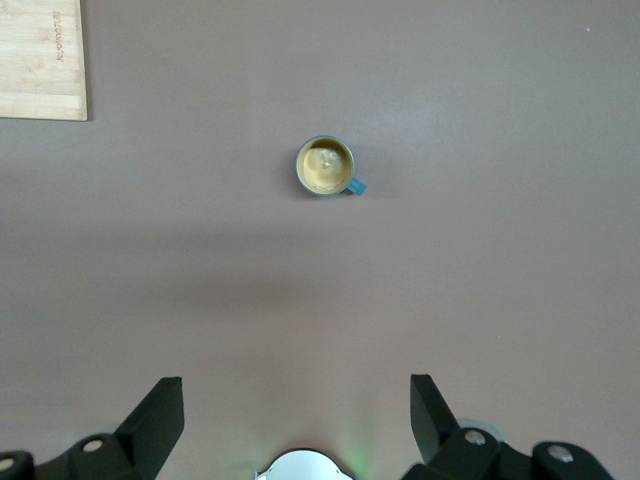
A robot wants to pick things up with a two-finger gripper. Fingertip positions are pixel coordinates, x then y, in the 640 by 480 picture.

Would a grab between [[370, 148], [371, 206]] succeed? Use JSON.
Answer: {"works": false, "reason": "misses"}

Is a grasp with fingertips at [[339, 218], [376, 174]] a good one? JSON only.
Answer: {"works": false, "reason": "off_balance"}

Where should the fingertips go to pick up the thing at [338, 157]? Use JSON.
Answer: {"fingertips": [[333, 166], [359, 169]]}

